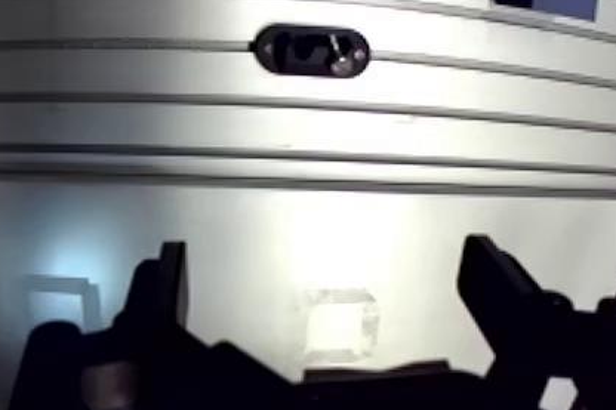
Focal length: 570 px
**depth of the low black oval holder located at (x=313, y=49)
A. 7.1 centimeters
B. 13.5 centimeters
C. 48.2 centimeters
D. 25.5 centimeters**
C

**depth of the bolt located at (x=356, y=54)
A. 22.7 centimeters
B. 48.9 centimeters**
B

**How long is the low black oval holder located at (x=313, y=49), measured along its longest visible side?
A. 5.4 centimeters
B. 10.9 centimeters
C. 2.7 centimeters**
B

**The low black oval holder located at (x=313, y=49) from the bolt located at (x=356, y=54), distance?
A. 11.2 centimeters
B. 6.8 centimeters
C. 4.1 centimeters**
C

